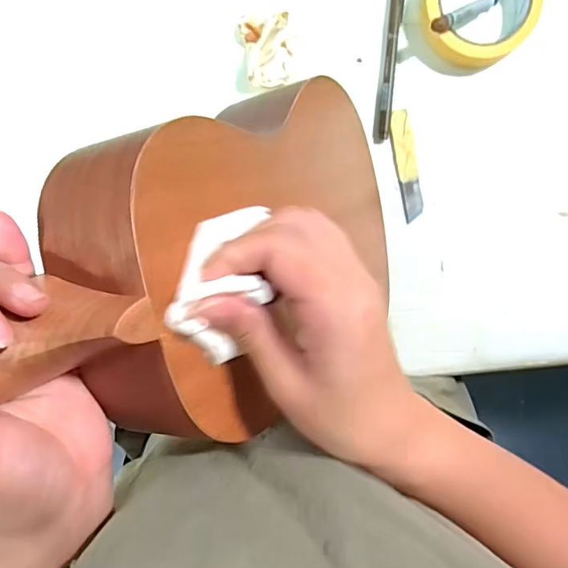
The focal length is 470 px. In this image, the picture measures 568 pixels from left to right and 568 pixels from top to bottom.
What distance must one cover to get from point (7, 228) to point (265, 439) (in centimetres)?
15.1

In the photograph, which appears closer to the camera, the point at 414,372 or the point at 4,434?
the point at 4,434

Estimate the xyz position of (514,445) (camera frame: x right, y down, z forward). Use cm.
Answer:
(89.1, 62.5, 180.1)

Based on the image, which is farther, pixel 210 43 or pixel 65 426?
pixel 210 43

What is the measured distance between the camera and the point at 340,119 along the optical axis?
0.351m

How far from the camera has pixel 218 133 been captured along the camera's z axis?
8.56 inches

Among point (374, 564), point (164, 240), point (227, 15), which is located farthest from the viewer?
point (227, 15)

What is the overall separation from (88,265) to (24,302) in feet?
0.099

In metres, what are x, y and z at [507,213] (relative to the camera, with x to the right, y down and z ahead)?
(0.213, -0.067, 0.445)

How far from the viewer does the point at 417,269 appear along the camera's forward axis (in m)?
0.448

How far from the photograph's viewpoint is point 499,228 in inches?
17.38

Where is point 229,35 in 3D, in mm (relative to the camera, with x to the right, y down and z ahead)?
(-49, -226, 432)

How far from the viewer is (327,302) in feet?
0.582

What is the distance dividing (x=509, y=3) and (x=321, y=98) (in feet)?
0.792

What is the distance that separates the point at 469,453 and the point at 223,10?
1.362ft

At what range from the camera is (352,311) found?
17.7 cm

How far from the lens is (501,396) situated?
1815mm

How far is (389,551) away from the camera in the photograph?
0.164m

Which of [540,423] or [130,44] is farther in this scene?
[540,423]

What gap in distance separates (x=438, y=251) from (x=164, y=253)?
0.321 m

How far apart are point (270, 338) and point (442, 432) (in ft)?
0.334

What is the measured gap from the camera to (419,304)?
452 millimetres

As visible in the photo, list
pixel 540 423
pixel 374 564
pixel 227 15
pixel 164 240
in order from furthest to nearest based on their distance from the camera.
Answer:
pixel 540 423
pixel 227 15
pixel 164 240
pixel 374 564
